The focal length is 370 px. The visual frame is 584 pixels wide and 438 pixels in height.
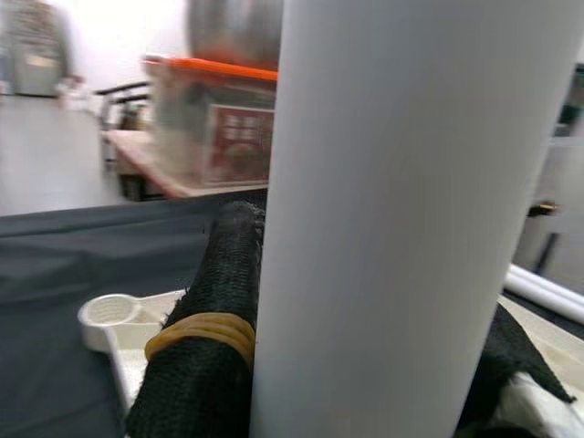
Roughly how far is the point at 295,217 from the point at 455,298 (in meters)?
0.029

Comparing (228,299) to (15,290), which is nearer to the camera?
(228,299)

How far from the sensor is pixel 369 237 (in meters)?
0.056

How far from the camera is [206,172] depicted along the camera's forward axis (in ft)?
2.845

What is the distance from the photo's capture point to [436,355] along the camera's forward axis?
0.204 feet

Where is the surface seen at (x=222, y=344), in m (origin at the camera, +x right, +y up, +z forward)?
(-0.012, -0.022, 0.063)

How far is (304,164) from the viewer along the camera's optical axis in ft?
0.193

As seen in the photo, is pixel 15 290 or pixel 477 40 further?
pixel 15 290

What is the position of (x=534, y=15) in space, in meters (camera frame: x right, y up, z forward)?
(0.031, 0.026, 0.048)

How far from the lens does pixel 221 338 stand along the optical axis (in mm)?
63

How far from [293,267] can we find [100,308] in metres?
0.372

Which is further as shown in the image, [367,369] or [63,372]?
[63,372]

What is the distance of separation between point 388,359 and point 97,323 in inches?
14.47

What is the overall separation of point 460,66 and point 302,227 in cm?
3.2

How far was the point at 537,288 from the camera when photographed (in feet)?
1.894

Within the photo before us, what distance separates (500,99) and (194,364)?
0.202ft

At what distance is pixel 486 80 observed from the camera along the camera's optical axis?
0.049 m

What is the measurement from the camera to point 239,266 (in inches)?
2.80

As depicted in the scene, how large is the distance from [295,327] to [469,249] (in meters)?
0.031

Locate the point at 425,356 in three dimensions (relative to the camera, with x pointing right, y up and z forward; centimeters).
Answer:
(2.2, -2.4, 6.2)

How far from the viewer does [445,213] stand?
0.178ft
